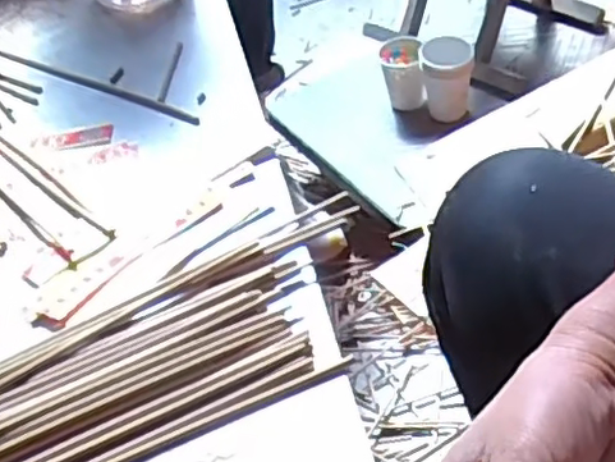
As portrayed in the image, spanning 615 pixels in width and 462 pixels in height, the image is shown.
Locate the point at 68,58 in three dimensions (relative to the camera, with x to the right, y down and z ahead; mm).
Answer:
(-204, -148, 717)

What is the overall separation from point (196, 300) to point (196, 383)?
56 millimetres

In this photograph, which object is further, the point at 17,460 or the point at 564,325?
the point at 17,460

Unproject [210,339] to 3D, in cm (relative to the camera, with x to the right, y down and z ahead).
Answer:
(-5.4, 6.2, 45.3)

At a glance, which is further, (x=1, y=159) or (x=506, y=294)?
(x=1, y=159)

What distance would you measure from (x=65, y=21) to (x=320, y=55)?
0.734 meters

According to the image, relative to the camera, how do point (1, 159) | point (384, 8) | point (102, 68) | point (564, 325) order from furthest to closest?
point (384, 8) → point (102, 68) → point (1, 159) → point (564, 325)

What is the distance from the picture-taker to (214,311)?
0.463m

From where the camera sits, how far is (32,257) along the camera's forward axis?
53.5cm

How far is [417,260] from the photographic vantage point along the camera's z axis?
769 millimetres

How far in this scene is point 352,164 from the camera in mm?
1216

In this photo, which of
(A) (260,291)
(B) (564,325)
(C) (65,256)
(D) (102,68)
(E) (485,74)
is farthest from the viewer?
(E) (485,74)

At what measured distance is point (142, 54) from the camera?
703mm

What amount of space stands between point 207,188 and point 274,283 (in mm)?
114

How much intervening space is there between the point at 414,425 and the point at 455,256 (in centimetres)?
42.8

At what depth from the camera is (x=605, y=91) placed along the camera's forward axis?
2.817 feet

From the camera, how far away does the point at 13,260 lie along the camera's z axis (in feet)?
1.772

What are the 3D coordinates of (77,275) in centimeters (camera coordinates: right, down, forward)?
(-14.2, 2.9, 51.0)

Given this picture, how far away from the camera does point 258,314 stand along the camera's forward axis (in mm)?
457

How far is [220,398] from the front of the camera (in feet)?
1.404

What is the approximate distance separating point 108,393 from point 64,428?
0.028 meters

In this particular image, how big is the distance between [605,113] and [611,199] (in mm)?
418

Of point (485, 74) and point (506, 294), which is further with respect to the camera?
point (485, 74)
